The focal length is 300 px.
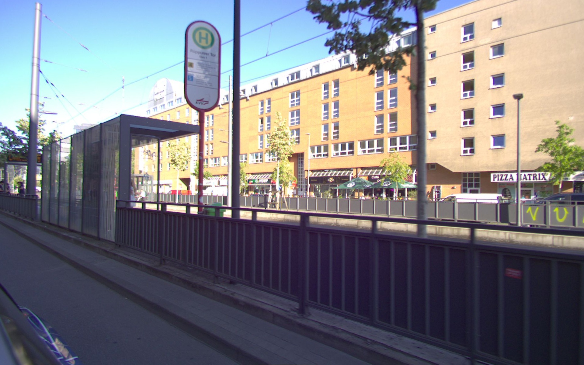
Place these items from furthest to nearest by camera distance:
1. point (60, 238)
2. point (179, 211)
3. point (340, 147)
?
point (340, 147), point (179, 211), point (60, 238)

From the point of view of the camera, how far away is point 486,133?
28180mm

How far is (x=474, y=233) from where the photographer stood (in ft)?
31.5

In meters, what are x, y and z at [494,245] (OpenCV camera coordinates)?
(5.94, 1.78, 8.71)

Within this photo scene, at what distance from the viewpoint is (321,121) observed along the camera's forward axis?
137 feet

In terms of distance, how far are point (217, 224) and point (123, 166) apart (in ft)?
26.4

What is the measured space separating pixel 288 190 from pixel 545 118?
30724mm

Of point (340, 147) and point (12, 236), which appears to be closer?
point (12, 236)

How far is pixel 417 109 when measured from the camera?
284cm

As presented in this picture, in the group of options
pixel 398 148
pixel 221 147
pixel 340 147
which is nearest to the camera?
pixel 398 148

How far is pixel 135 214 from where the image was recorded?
17.8 ft

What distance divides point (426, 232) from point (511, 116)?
23516mm

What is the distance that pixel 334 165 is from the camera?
39.7 meters

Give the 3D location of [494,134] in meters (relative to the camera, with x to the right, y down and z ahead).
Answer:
(18.93, -4.14, 27.80)

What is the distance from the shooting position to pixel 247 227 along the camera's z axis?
12691 millimetres

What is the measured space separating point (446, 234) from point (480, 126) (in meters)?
23.4

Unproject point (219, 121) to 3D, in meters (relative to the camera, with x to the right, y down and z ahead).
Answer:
(-12.73, -10.98, 57.06)

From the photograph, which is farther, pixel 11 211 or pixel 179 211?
pixel 179 211

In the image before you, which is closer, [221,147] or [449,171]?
[449,171]

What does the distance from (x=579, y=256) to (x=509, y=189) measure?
24988 mm

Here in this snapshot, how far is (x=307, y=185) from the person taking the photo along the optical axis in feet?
143

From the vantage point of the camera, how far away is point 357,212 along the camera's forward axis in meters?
15.3

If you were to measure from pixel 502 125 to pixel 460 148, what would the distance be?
3781mm
